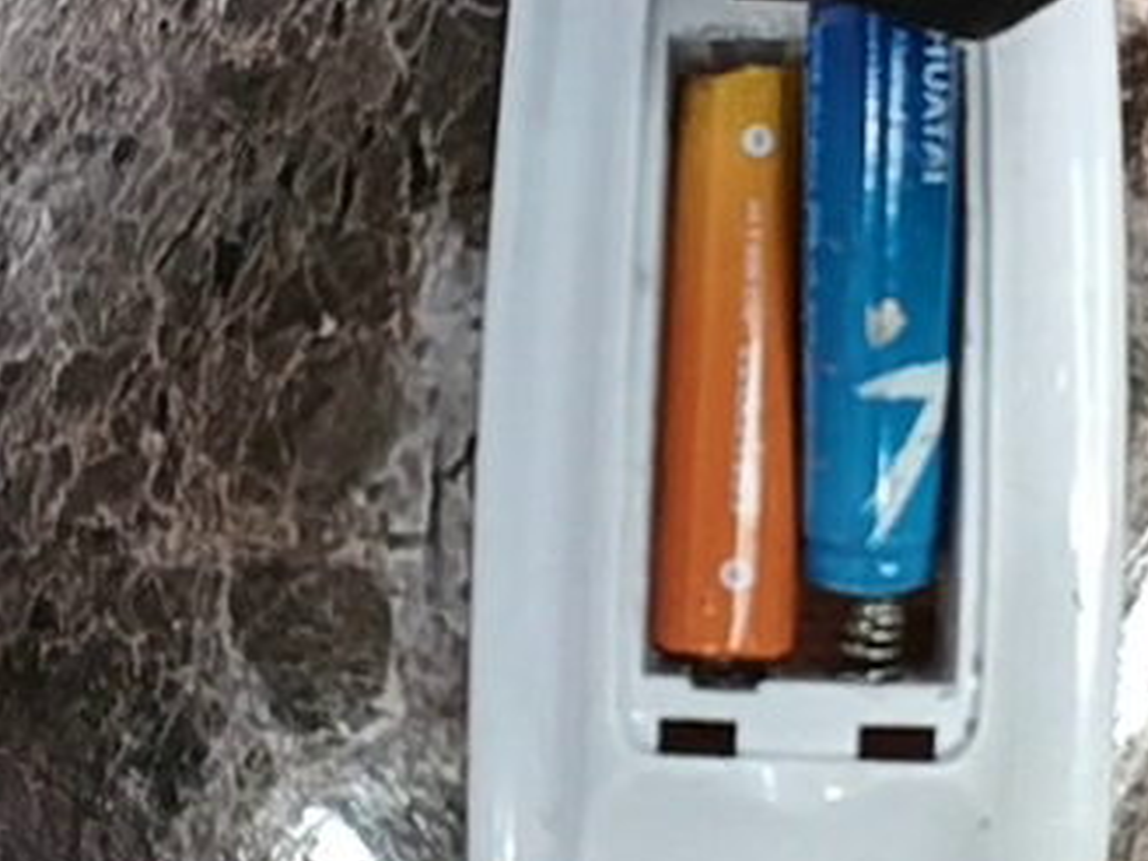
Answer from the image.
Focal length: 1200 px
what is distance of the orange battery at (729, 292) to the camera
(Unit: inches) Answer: 3.3 inches or so.
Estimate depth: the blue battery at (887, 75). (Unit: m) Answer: It's about 0.081 meters away.
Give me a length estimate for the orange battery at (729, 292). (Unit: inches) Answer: Around 1.6 inches, longest side.
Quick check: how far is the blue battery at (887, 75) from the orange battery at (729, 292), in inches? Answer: Straight line: 0.7 inches.
